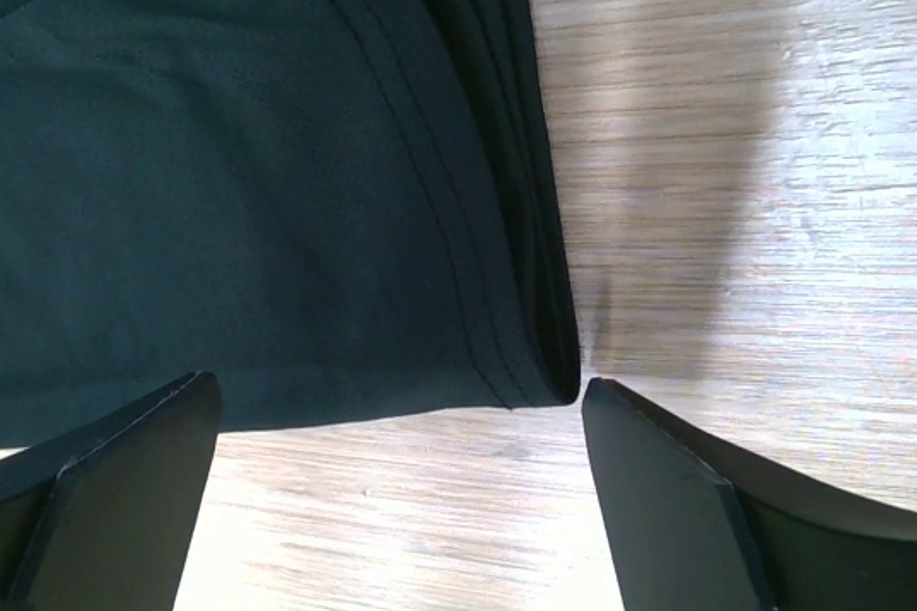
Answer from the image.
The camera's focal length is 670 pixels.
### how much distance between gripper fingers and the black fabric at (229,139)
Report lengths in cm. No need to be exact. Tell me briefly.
It's 7 centimeters.

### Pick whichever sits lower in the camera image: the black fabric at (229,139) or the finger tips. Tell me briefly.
In the camera image, the finger tips appear lower than the black fabric at (229,139).

